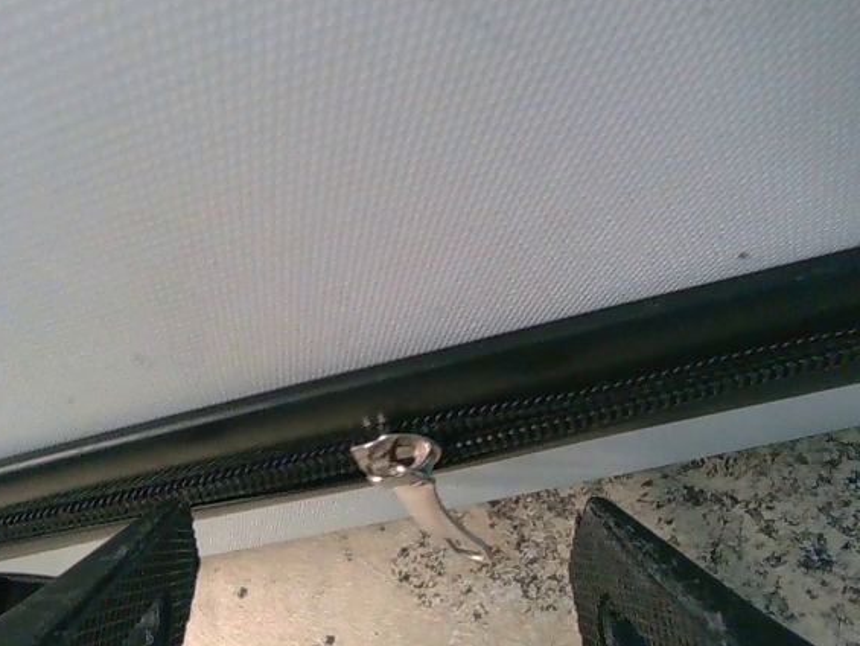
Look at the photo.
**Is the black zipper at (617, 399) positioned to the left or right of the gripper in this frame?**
right

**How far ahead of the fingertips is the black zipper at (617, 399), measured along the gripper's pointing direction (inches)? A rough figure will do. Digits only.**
1

